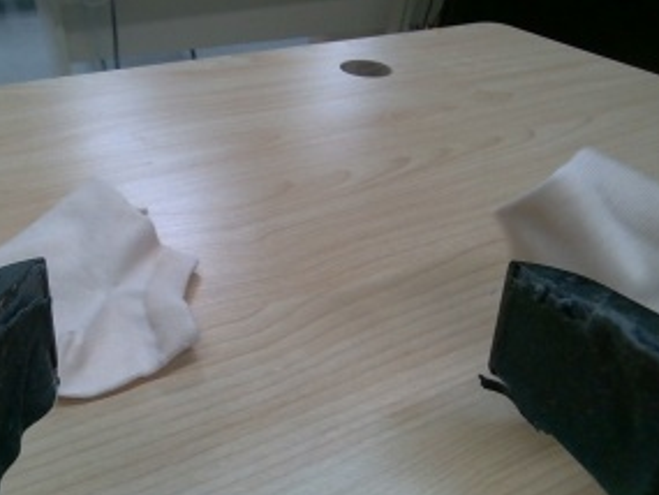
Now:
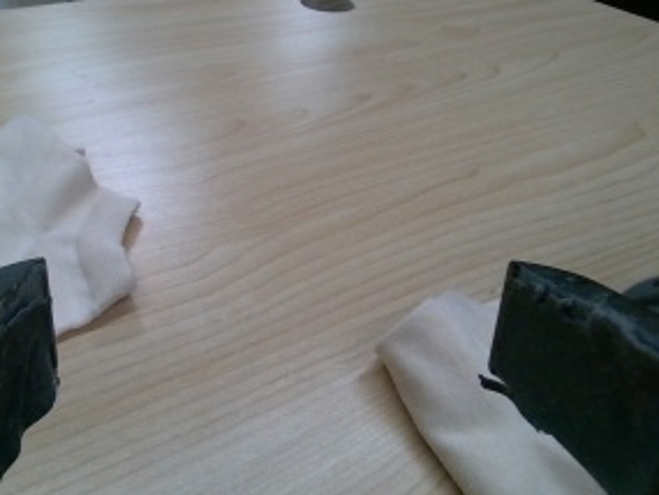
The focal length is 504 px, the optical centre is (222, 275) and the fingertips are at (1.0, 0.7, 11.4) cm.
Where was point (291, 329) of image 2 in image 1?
[341, 383]
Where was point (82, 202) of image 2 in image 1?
[147, 259]
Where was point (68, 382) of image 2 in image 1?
[139, 426]
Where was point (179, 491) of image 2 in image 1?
out of view
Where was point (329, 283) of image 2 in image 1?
[375, 339]
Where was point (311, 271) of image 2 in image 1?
[357, 328]
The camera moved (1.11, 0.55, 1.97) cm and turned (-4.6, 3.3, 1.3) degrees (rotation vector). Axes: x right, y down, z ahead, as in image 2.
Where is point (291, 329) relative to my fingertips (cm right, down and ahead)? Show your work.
Match in image 1: (341, 383)
Lens distortion: small
Without the rotation = (341, 383) rotated by (4.6, -3.3, -1.3) degrees = (311, 338)
Disparity in x = 311 - 291 = 20 px
Pixels from centre = 311 - 222 = 89 px
Depth = (focal length × move right - pixels from centre × move ahead) / disparity = (504 × 1.11 - 89 × 1.97) / 20 = (559.44 - 175.33) / 20 = 384.11 / 20 = 19.2 cm
Right of the camera = (x - centre x) × depth / focal length = (291 - 222) × 19.2 / 504 = 2.6 cm
Down from the camera = (y - centre y) × depth / focal length = (329 - 275) × 19.2 / 504 = 2.1 cm
Offset = (right, down, depth) - fingertips = (2.6, 2.1, 19.2) - (1.0, 0.7, 11.4) = (1.6, 1.4, 7.8) cm
If I closed now, would that point be between the fingertips? no
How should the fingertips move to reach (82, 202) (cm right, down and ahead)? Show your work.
Match in image 1: (147, 259)
Lens distortion: small
Without the rotation = (147, 259) rotated by (4.6, -3.3, -1.3) degrees = (116, 220)
Disparity in x = 116 - 82 = 34 px
Pixels from centre = 116 - 222 = -106 px
Depth = (focal length × move right - pixels from centre × move ahead) / disparity = (504 × 1.11 - (-106) × 1.97) / 34 = (559.44 - (-208.82)) / 34 = 768.26 / 34 = 22.6 cm
Right of the camera = (x - centre x) × depth / focal length = (82 - 222) × 22.6 / 504 = -6.3 cm
Down from the camera = (y - centre y) × depth / focal length = (202 - 275) × 22.6 / 504 = -3.3 cm
Offset = (right, down, depth) - fingertips = (-6.3, -3.3, 22.6) - (1.0, 0.7, 11.4) = (-7.3, -4.0, 11.2) cm
If I closed now, would that point be between the fingertips? no
